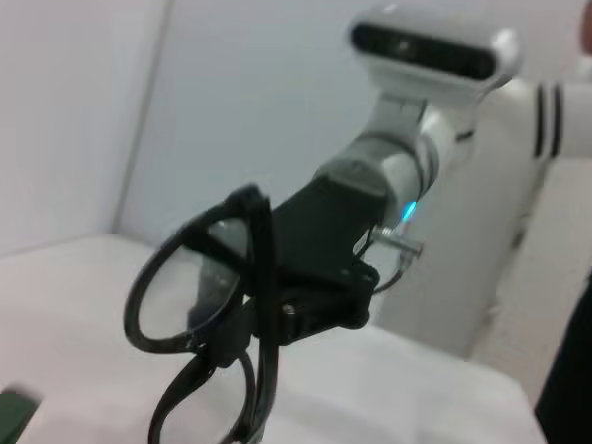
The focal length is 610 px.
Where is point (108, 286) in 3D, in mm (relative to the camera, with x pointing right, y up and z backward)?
(-201, -69, -657)

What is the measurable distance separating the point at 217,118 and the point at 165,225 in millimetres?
167

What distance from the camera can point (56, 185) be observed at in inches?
27.19

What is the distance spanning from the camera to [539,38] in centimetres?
151.0

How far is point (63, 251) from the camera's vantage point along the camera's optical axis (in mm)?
722

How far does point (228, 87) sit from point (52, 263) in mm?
326

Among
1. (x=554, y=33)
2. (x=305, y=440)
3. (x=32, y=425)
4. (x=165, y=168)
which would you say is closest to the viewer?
(x=32, y=425)

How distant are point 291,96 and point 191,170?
0.565 feet

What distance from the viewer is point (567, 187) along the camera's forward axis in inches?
66.42

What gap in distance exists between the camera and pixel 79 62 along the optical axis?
2.186 ft

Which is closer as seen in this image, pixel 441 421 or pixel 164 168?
pixel 441 421

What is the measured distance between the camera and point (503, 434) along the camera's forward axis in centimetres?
59.8

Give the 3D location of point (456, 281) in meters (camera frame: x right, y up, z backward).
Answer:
(0.477, -0.177, -1.814)

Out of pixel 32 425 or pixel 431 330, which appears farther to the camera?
pixel 431 330

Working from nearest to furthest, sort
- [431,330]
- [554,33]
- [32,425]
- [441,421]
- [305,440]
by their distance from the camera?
[32,425]
[305,440]
[441,421]
[554,33]
[431,330]

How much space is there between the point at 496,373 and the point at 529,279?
3.463ft

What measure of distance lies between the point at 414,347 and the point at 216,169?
13.92 inches

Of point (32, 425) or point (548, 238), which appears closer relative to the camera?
point (32, 425)

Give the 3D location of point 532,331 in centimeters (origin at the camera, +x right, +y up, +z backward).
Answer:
(66.9, -31.0, -173.6)

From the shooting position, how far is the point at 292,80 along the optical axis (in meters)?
0.81

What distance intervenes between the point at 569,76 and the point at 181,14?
3.583 ft

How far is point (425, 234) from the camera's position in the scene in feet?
5.77

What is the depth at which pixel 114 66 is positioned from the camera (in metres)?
0.74
